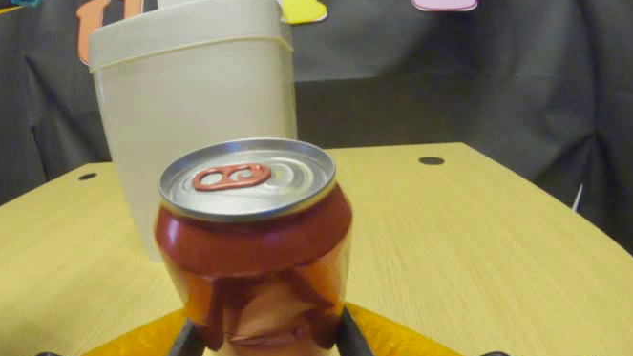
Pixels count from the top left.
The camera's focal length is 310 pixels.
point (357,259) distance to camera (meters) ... 0.321
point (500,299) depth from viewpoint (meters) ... 0.223
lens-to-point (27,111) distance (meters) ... 0.720
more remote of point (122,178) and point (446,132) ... point (446,132)
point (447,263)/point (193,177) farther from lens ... point (447,263)
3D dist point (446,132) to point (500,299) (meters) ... 0.575
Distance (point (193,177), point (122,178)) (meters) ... 0.243
